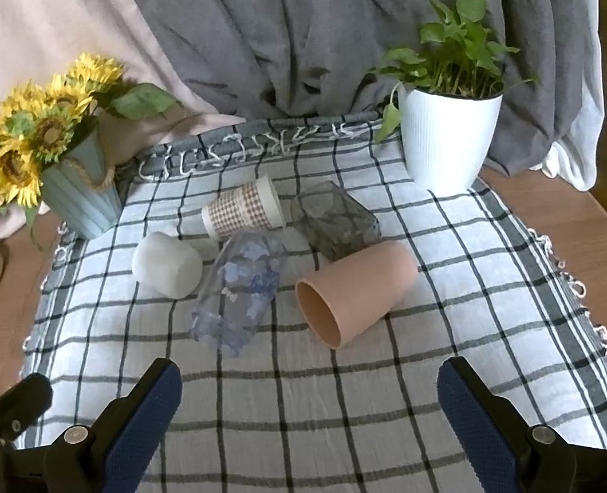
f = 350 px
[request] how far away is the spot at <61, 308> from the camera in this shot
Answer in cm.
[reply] 41.5 cm
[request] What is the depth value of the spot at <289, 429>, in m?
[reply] 0.285 m
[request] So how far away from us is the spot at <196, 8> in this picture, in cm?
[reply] 39.8 cm
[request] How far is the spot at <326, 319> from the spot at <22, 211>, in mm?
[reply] 709 mm
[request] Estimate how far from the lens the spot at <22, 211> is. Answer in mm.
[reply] 597 mm
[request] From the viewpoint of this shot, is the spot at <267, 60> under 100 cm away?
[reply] Yep
